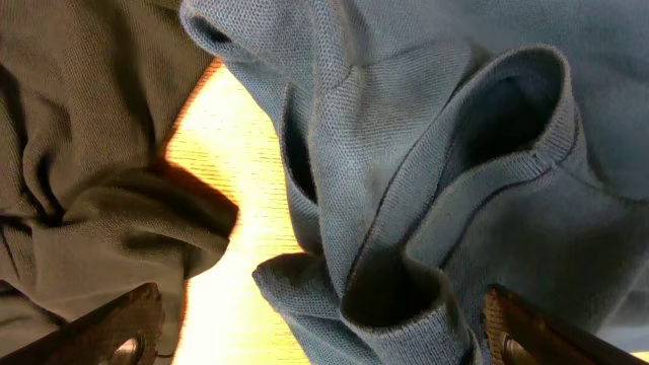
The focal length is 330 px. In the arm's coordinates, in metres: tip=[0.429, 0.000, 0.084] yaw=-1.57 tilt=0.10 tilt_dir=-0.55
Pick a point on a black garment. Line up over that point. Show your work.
Black garment: at (106, 231)
Where the gripper would land: (315, 183)
Gap right in the picture ~ -0.090 m
Gap up in the picture ~ -0.006 m
Picture right, in the arm's axes = (cos(yaw), sin(yaw)) = (cos(-1.57), sin(-1.57)) = (0.001, -1.000)
Picture up, in the arm's axes = (-sin(yaw), cos(yaw)) = (1.000, 0.001)
Move = gap right * picture right + gap up * picture up = -0.090 * (0.001, -1.000) + (-0.006) * (1.000, 0.001) = (-0.006, 0.090) m
Target = tip + move = (0.429, 0.000) + (-0.006, 0.090) = (0.423, 0.090) m
Length of the move = sqrt((-0.006)**2 + 0.090**2) = 0.090 m
Lined up before the move (within 0.02 m)? 0.090 >= 0.02, so no
